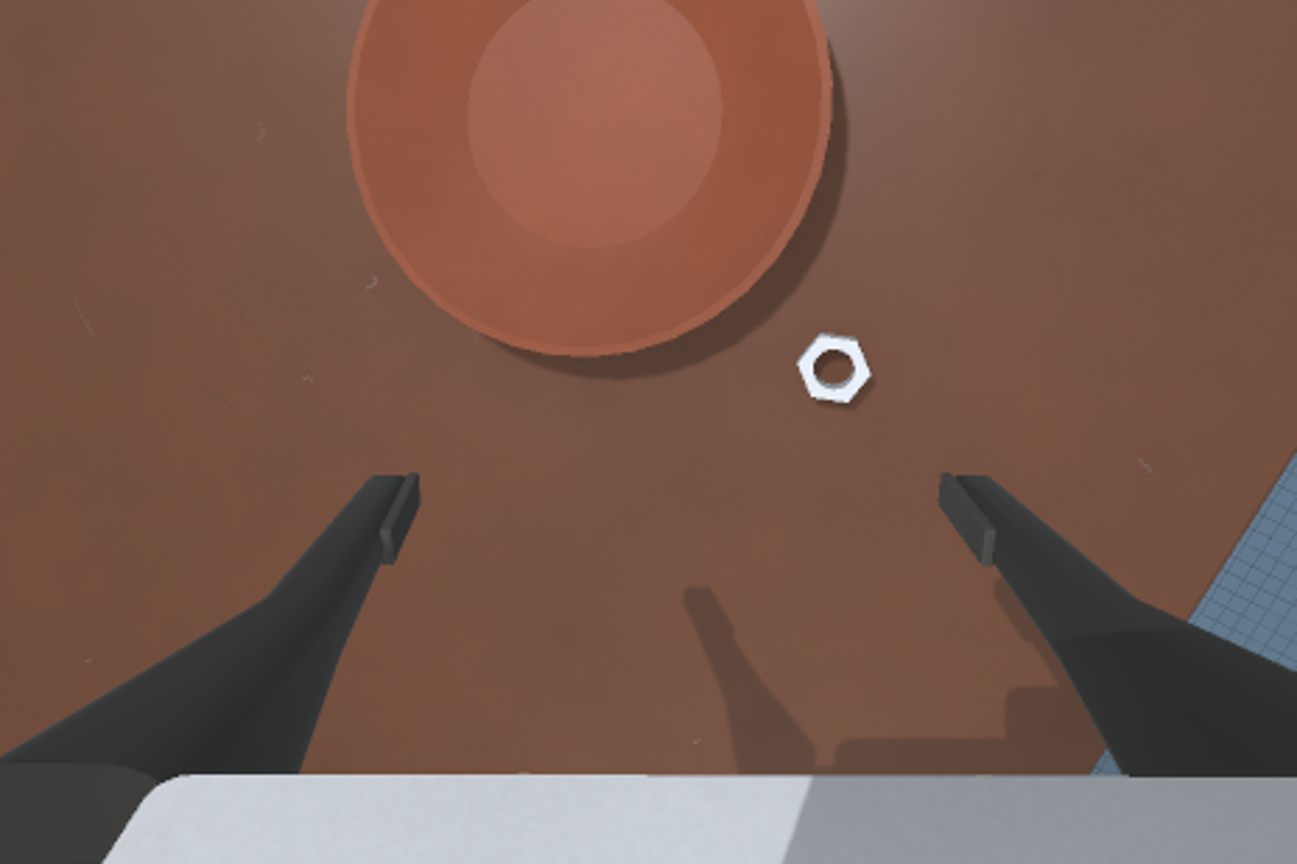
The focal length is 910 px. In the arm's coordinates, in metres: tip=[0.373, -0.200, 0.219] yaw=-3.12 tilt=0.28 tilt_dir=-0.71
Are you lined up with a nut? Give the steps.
Nut: pixel (848, 384)
Spot straight below the gripper: (746, 365)
Error right in the picture: about 0.032 m
Error up in the picture: about -0.004 m
Picture right, in the arm's axes = (cos(yaw), sin(yaw)) = (cos(-3.12), sin(-3.12)) = (-1.000, -0.022)
Picture up, in the arm's axes = (-sin(yaw), cos(yaw)) = (0.022, -1.000)
Move = error right * picture right + error up * picture up = 0.032 * (-1.000, -0.022) + (-0.004) * (0.022, -1.000) = (-0.032, 0.003) m
Goal = tip + move = (0.373, -0.200) + (-0.032, 0.003) = (0.341, -0.197) m
Distance to move = sqrt((-0.032)^2 + 0.003^2) = 0.032 m
Lined up (within 0.02 m)? 0.032 >= 0.02, so no
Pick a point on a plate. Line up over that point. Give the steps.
Plate: pixel (588, 102)
Spot straight below the gripper: (746, 365)
Error right in the picture: about -0.052 m
Error up in the picture: about 0.086 m
Picture right, in the arm's axes = (cos(yaw), sin(yaw)) = (cos(-3.12), sin(-3.12)) = (-1.000, -0.022)
Picture up, in the arm's axes = (-sin(yaw), cos(yaw)) = (0.022, -1.000)
Move = error right * picture right + error up * picture up = -0.052 * (-1.000, -0.022) + 0.086 * (0.022, -1.000) = (0.054, -0.085) m
Goal = tip + move = (0.373, -0.200) + (0.054, -0.085) = (0.427, -0.285) m
Distance to move = sqrt(0.054^2 + (-0.085)^2) = 0.101 m
Already lined up (within 0.02 m)? 0.101 >= 0.02, so no
